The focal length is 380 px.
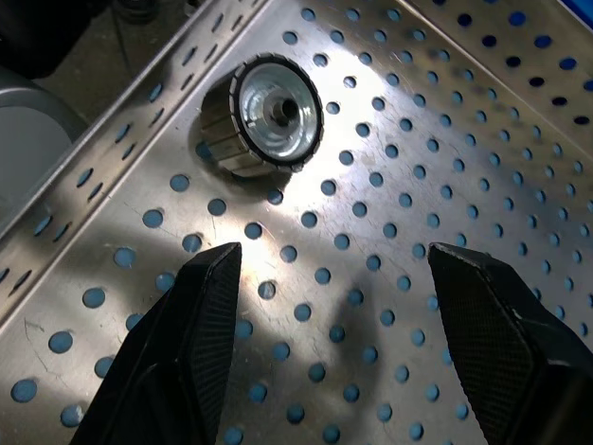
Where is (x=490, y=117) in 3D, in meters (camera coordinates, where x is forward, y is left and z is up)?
(0.169, -0.089, 0.048)

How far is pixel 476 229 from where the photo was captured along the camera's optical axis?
15.6 cm

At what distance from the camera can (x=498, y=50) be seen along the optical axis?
0.17 metres

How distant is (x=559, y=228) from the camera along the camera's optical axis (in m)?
0.17

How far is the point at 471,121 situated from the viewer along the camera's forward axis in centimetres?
16.5

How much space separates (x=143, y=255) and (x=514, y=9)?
17.0 centimetres

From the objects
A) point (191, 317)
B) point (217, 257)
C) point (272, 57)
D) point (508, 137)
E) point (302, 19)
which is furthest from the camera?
point (508, 137)

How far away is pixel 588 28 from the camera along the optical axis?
145 millimetres

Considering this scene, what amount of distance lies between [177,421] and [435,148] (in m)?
0.14

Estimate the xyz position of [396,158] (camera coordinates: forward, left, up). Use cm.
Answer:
(14.8, -4.0, 2.6)

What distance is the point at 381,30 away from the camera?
0.508ft

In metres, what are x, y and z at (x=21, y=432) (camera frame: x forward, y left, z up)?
(0.093, 0.071, -0.054)

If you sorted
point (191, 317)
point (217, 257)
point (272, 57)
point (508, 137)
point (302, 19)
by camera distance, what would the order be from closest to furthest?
point (191, 317), point (217, 257), point (272, 57), point (302, 19), point (508, 137)

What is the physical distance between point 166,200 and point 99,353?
0.05 metres

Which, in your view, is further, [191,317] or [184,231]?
[184,231]

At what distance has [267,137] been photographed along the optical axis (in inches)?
4.57

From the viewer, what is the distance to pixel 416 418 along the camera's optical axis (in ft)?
0.43

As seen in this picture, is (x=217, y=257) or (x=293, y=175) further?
(x=293, y=175)

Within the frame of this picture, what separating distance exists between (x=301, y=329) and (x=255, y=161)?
0.186 ft

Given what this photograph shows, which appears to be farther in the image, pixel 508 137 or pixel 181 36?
pixel 508 137

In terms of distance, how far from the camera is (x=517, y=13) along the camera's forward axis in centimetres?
15.0

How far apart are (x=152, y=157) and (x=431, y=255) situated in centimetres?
9.1

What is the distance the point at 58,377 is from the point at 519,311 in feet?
0.37
